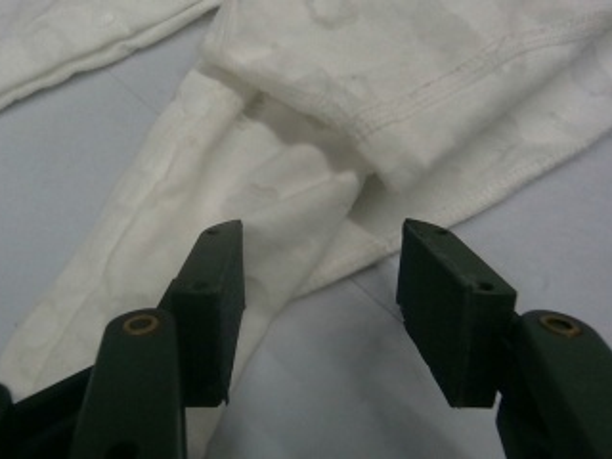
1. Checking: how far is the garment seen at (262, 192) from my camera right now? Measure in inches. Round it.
4 inches from the camera.
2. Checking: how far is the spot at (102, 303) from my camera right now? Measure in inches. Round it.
4 inches from the camera.
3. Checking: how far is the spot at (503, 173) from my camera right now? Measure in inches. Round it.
5 inches from the camera.
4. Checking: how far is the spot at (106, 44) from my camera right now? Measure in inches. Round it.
5 inches from the camera.
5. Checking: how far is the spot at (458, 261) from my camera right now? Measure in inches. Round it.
3 inches from the camera.
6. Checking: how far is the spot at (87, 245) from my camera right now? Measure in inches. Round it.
4 inches from the camera.
